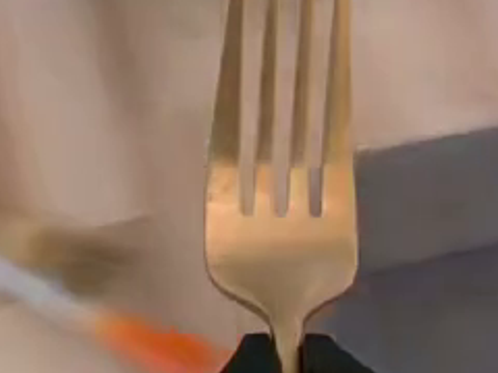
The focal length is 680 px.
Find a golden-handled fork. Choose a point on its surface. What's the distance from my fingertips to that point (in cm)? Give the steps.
Where the fingertips would meet: pixel (297, 361), depth ~ 10.9 cm
Golden-handled fork: pixel (281, 251), depth ~ 11.1 cm
Ahead = object depth - fingertip depth = 11.1 - 10.9 = 0.2 cm
Right of the fingertips ~ -0.3 cm
Down from the fingertips ~ -1.8 cm
Total distance = sqrt(ahead**2 + right**2 + down**2) = sqrt(0.2**2 + (-0.3)**2 + (-1.8)**2) = 1.8 cm
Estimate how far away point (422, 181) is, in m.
0.306
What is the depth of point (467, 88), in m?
0.333
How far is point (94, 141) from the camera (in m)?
0.301
